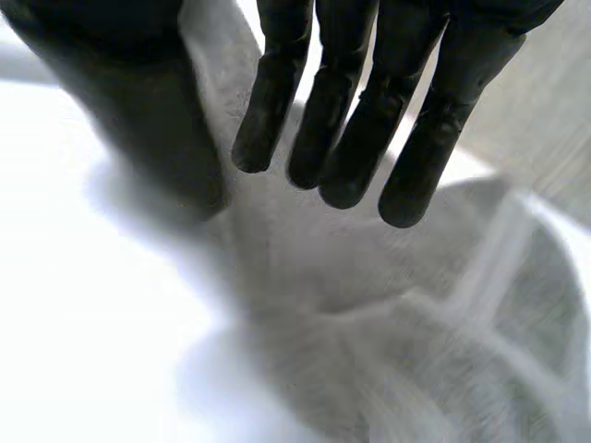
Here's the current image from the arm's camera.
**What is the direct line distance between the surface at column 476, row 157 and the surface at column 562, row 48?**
0.211 meters

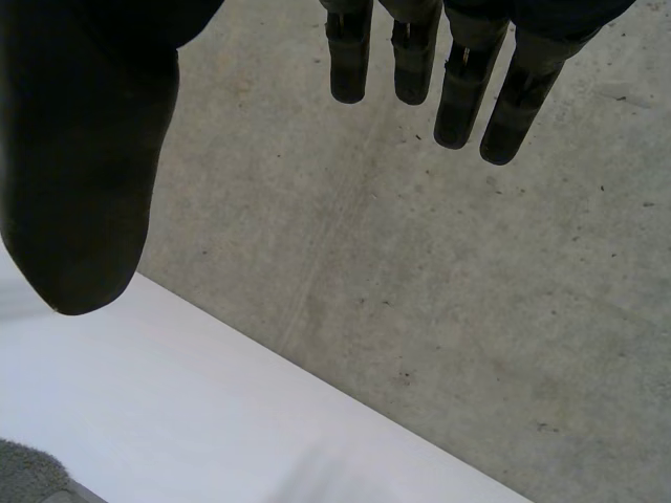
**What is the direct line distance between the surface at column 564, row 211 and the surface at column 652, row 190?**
0.107 meters

